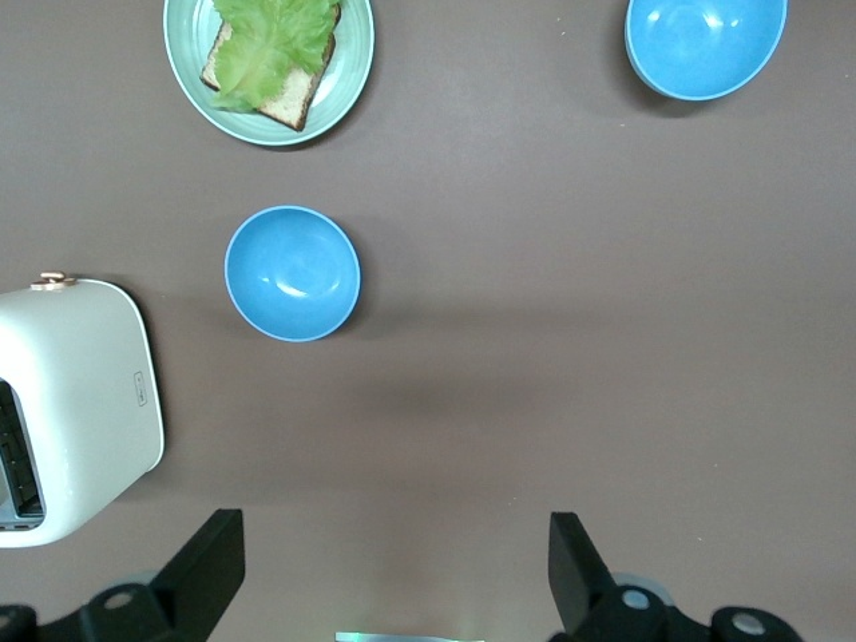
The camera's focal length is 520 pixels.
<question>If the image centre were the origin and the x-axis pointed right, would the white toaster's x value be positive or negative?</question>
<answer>Negative</answer>
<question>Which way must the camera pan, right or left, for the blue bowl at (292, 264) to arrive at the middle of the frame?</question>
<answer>Left</answer>
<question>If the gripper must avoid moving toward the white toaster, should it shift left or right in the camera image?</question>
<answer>Right</answer>
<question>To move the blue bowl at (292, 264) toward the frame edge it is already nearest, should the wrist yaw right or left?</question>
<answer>Right</answer>
